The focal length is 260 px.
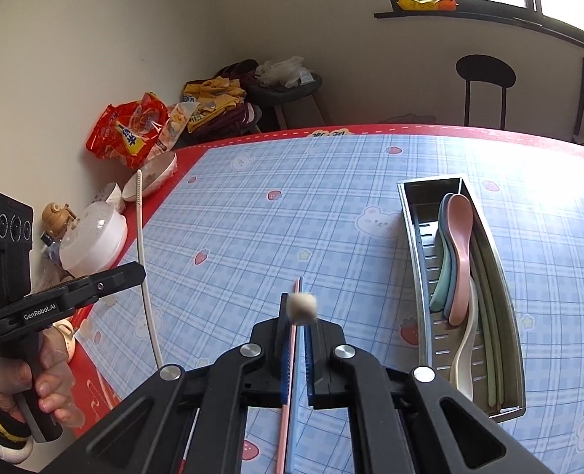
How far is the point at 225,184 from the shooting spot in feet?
1.70

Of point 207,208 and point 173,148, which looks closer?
point 207,208

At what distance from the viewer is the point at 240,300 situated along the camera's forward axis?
320 millimetres

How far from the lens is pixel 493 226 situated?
0.26m

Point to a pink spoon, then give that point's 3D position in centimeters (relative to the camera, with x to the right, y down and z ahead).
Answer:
(462, 249), at (17.8, 1.3, 22.9)

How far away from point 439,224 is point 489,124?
107.5cm

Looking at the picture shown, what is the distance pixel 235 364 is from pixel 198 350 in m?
0.26

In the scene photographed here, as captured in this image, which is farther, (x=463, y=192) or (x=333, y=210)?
(x=333, y=210)

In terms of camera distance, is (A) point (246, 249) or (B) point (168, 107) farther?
(B) point (168, 107)

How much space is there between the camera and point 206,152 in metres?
0.67

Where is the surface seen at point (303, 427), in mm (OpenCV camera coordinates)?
(10, 182, 198)

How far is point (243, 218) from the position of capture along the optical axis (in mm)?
423

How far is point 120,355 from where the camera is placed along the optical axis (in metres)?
0.32

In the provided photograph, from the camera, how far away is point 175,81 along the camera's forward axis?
34.02 inches

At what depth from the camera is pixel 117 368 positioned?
0.30 meters

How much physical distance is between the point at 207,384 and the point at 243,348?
0.062 ft

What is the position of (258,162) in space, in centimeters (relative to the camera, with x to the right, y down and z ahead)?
(-7.0, -15.7, 52.9)

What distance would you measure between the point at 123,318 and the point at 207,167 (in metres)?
0.40
